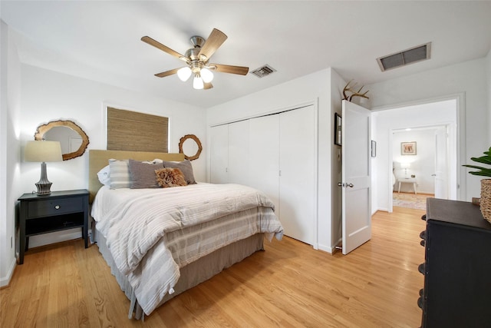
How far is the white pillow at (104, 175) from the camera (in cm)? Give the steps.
Edges: (106, 165), (106, 185)
Physical span ≈ 29.2 cm
Apparent span = 185 - 165 = 20 px
Focal length ≈ 190 px
Distance from the camera = focal length × physical span / apparent span = 190 × 29.2 / 20 = 277.4 cm
